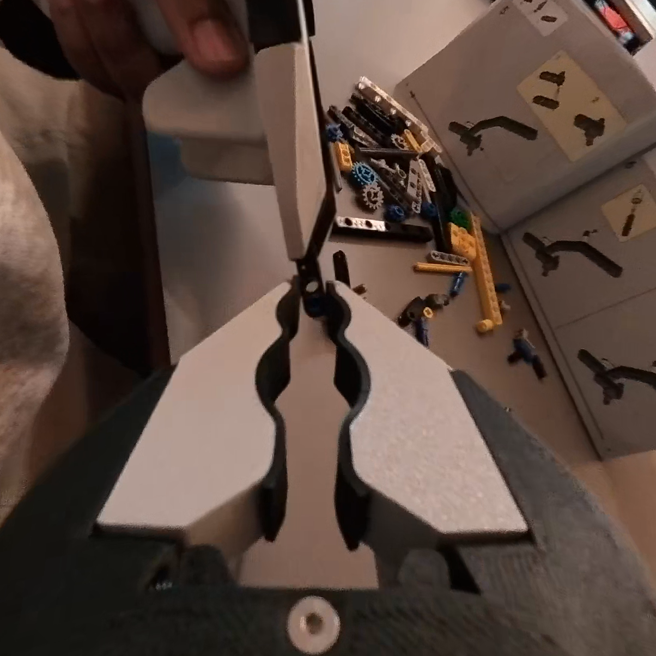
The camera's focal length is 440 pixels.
Relative to the camera, is the spot at <540, 527> farther off than the open instruction booklet located at <585, 223>? Yes or no?
Answer: no
need distance the open instruction booklet located at <585, 223> to the yellow beam located at <486, 280>
Answer: 8.7 centimeters
If you measured straight from the spot at <49, 283> to the spot at <65, 241> with a ruler, what would you get?
Answer: 10.0 centimeters
Let me know the depth of the yellow beam located at <486, 280>.
Answer: 31.3 centimeters
